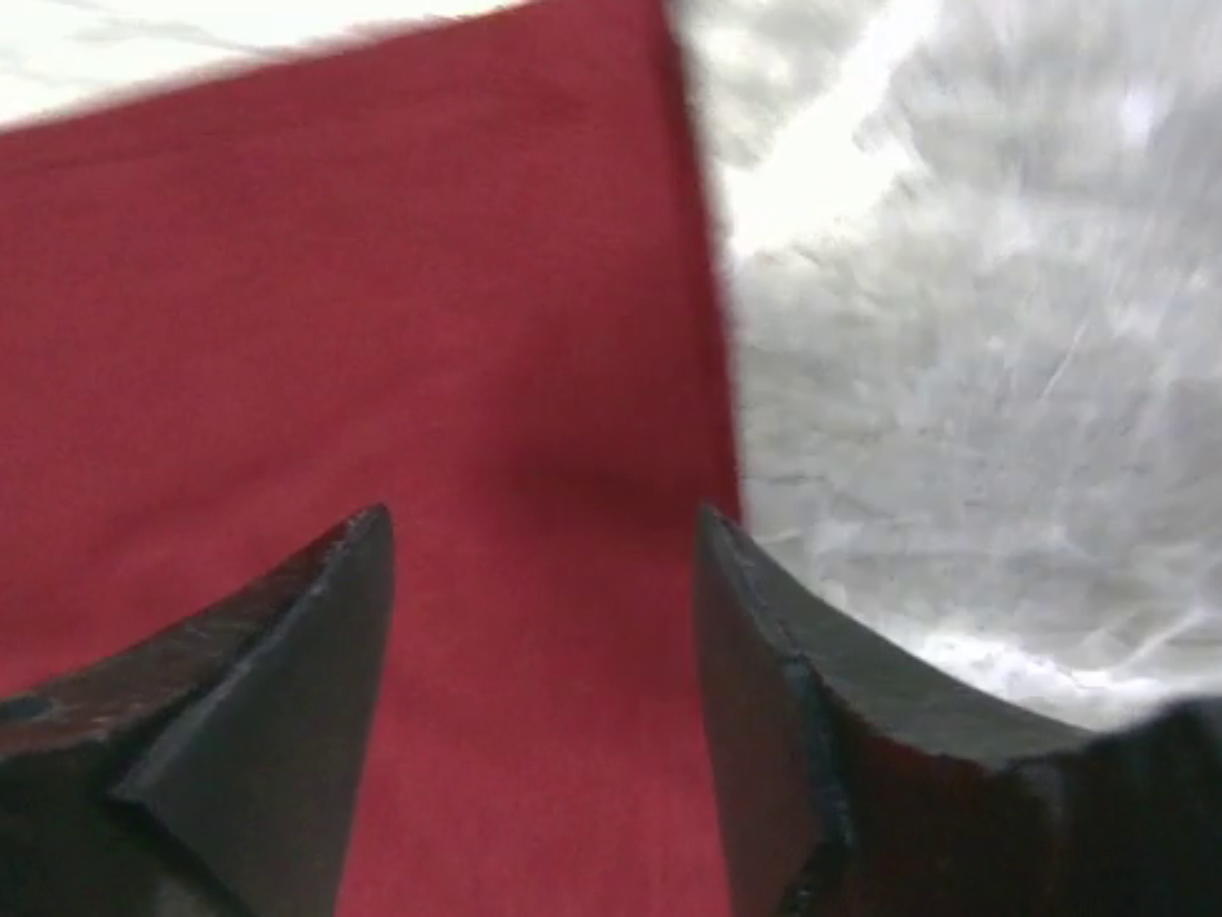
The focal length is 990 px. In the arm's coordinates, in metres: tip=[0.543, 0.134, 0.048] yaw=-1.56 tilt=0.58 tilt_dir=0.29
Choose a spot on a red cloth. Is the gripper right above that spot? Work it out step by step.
Red cloth: at (83, 364)
Spot straight below the gripper: (571, 470)
Error right in the picture ≈ -0.090 m
Error up in the picture ≈ 0.016 m
Picture right, in the arm's axes = (cos(yaw), sin(yaw)) = (cos(-1.56), sin(-1.56)) = (0.011, -1.000)
Picture up, in the arm's axes = (-sin(yaw), cos(yaw)) = (1.000, 0.011)
Move = error right × picture right + error up × picture up = -0.090 × (0.011, -1.000) + 0.016 × (1.000, 0.011) = (0.015, 0.090) m
Goal = tip + move = (0.543, 0.134) + (0.015, 0.090) = (0.558, 0.224) m
Distance to move = √(0.015² + 0.090²) = 0.091 m
Lined up (within 0.02 m)? 0.091 ≥ 0.02, so no
